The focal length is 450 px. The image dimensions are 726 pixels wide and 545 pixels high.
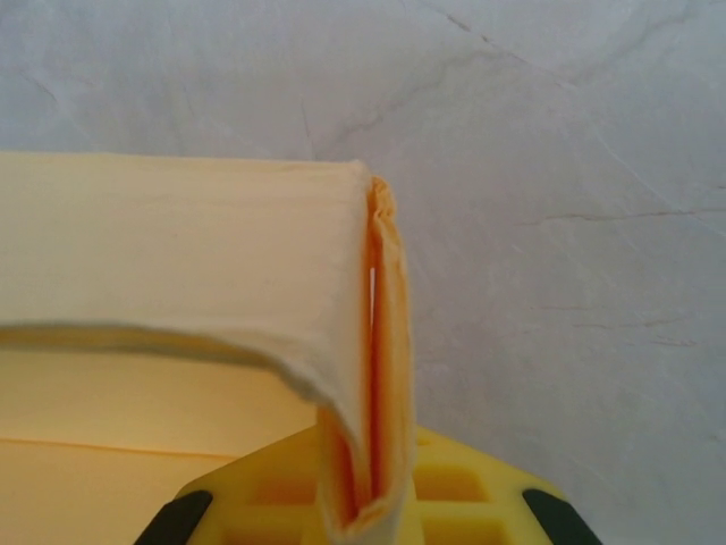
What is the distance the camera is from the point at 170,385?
0.422 ft

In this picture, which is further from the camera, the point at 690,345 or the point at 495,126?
the point at 495,126

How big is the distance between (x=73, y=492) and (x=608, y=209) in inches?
7.06

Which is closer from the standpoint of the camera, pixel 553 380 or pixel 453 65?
pixel 553 380

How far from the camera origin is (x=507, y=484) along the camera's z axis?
64 mm

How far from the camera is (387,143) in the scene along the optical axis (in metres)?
0.15

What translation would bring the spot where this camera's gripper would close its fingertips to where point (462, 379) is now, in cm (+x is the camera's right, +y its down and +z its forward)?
(2.9, -0.5, 3.5)

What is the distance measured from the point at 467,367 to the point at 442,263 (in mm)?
31

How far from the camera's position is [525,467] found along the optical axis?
0.12 meters

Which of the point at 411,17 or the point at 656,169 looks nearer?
the point at 656,169

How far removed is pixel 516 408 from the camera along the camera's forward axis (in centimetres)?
12.4

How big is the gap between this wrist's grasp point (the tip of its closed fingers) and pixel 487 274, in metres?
0.06

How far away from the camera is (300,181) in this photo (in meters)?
0.15

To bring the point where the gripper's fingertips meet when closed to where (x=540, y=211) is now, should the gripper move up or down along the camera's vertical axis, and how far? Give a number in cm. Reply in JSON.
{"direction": "up", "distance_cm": 5.4}

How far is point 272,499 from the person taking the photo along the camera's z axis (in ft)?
0.23

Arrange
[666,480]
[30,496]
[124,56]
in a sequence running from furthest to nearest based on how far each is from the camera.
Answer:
[124,56], [30,496], [666,480]

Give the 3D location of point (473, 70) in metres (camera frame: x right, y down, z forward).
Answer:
(0.038, -0.066, 0.145)

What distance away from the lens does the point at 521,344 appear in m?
0.13

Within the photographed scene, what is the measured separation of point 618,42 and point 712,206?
0.06 metres

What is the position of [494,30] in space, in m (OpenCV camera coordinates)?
(0.045, -0.081, 0.147)

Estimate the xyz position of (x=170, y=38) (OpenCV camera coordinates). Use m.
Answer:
(-0.073, -0.093, 0.174)

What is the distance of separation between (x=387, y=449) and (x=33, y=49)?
22.0cm

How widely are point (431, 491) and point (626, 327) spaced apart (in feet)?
0.27

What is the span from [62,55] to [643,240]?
22.7 centimetres

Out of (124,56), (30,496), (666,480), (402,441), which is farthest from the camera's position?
(124,56)

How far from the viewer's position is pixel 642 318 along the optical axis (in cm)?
12.1

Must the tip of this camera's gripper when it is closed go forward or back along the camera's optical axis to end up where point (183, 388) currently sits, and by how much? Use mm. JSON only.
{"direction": "forward", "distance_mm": 35}
